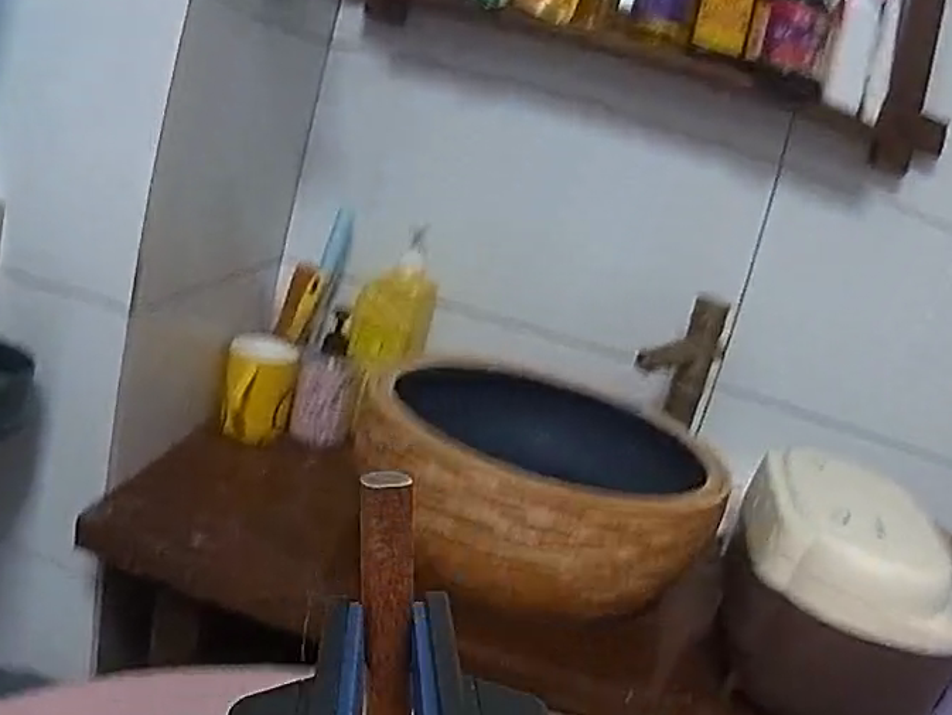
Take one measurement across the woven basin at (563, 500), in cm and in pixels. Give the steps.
Actual size ~ 34.2 cm
Opposite edges: (355, 435), (704, 552)
Size in pixels = sqrt((704 - 355)**2 + (552 - 435)**2) = 368 px
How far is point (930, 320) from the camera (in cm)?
97.6
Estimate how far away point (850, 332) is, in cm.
100.5
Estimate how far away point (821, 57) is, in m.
0.83
